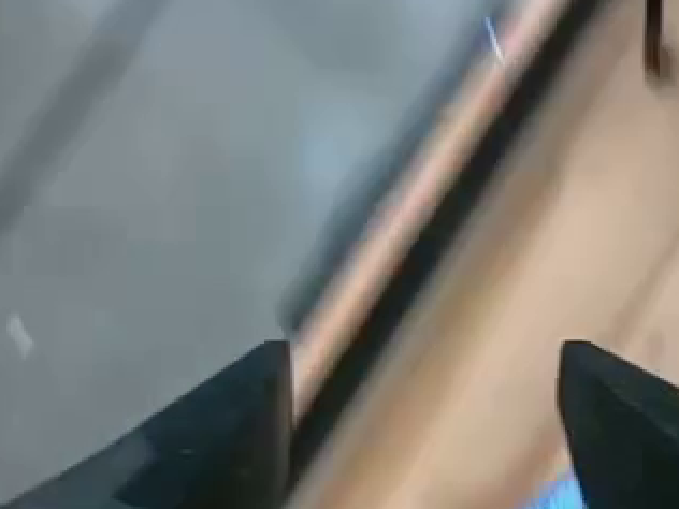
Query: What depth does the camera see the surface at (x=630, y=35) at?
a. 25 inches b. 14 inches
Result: b.
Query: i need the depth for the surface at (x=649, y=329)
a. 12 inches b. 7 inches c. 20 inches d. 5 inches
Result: a.
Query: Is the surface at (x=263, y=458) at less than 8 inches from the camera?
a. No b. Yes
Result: b.
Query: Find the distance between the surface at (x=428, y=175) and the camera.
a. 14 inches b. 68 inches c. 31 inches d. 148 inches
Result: a.
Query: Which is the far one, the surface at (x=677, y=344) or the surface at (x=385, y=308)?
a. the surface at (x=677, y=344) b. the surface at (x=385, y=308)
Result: b.
